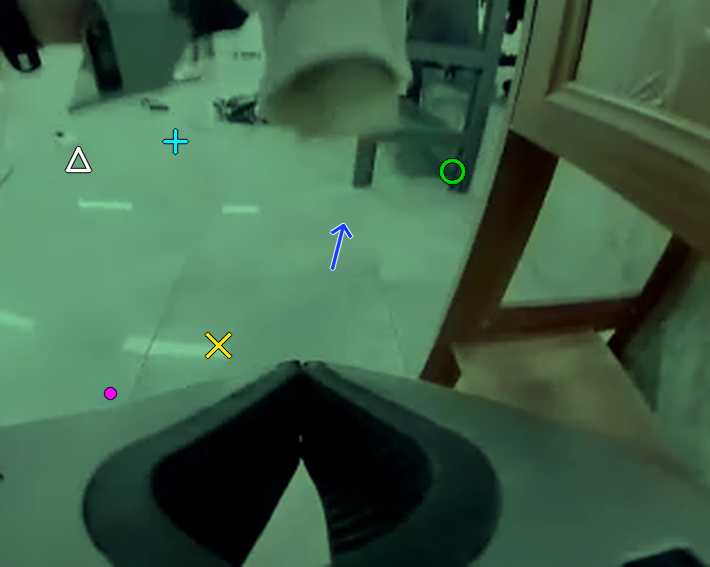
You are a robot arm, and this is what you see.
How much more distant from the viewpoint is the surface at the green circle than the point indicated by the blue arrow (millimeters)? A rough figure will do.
331

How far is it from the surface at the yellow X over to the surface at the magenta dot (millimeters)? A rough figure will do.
173

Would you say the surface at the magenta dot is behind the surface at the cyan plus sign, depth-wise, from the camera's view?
No.

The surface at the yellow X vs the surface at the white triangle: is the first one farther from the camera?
No.

